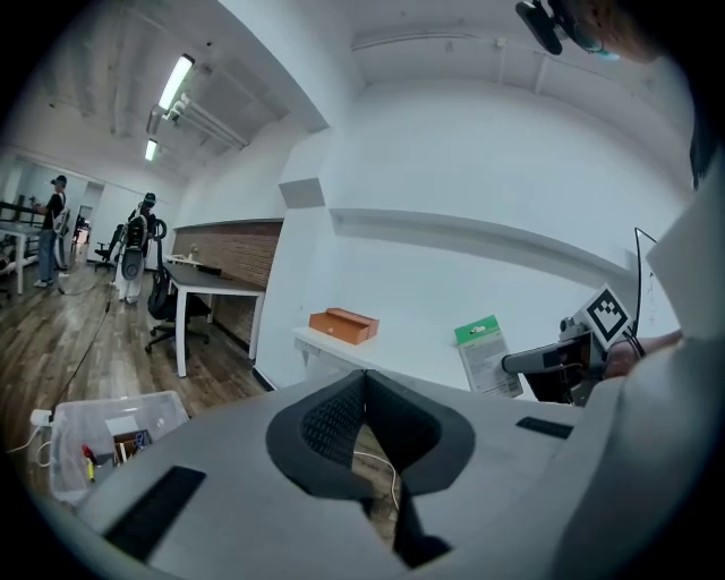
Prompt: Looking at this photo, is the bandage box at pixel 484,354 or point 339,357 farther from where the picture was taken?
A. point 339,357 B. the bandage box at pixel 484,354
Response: A

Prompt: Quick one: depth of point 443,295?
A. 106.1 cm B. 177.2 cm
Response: A

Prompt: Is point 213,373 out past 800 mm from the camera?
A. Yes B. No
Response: A

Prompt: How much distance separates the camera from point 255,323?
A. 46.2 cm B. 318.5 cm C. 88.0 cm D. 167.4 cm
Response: D

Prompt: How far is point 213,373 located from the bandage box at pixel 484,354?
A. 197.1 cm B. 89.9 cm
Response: A

